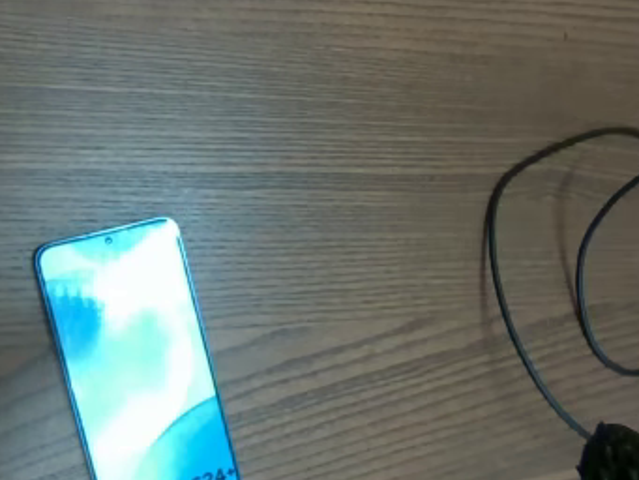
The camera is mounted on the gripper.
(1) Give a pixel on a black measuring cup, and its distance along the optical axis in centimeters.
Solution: No black measuring cup visible
